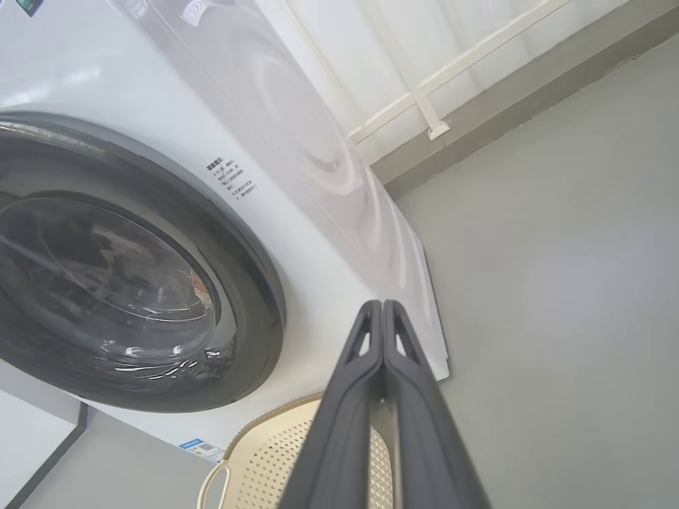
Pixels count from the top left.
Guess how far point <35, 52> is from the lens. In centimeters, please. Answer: Roughly 32.5 centimeters
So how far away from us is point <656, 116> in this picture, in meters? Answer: Roughly 0.706 meters
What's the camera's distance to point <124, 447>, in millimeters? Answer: Roughly 1183 millimeters
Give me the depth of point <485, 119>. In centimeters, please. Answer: Roughly 106.8 centimeters
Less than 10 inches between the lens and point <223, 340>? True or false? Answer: False
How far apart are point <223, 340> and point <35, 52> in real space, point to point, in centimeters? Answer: Roughly 36.2 centimeters
